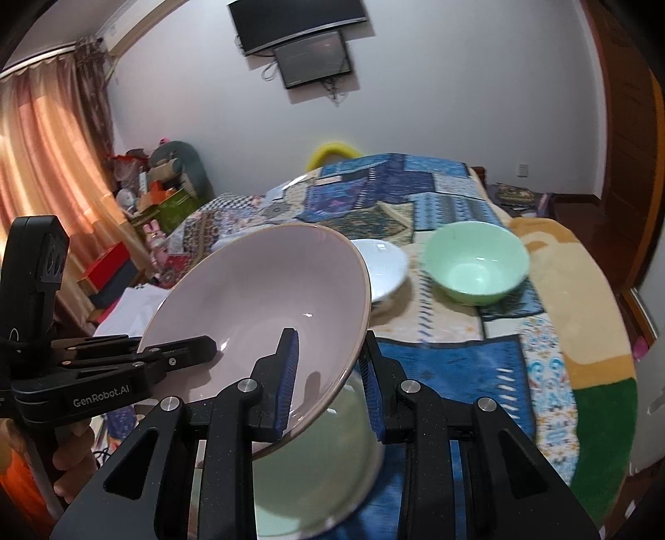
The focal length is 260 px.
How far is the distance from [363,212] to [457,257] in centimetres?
28.7

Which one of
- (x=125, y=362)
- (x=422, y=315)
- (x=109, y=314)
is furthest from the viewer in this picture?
(x=109, y=314)

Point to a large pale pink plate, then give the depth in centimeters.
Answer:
[258,299], 18.7 centimeters

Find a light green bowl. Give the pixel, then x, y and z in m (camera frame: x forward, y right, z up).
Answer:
[476,262], at (0.322, 0.216, 0.020)

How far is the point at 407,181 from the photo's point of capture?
2.014 ft

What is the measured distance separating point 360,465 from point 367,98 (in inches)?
61.43

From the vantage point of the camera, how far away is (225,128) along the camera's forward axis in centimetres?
139.6

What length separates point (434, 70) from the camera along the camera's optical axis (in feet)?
3.257

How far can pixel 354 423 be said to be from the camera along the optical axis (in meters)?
0.182

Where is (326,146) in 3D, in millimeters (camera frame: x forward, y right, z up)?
(1407, 6, 779)

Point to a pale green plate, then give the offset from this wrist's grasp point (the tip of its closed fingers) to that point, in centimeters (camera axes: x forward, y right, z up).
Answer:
(316, 470), offset (3.2, -0.8, -11.7)

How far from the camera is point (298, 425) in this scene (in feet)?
0.261

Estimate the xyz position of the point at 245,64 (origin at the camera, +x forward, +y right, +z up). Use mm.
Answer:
(1102, -487, 1283)

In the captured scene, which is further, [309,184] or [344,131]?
[344,131]

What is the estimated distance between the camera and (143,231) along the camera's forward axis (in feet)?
4.655

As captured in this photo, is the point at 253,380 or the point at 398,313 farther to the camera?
the point at 398,313

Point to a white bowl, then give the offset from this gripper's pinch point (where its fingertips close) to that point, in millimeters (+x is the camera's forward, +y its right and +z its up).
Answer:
(385, 264), offset (210, 79, 52)

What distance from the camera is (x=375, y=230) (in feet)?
1.652

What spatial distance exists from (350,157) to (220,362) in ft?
4.875

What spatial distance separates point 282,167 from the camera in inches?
60.86

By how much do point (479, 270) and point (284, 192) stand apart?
0.722m
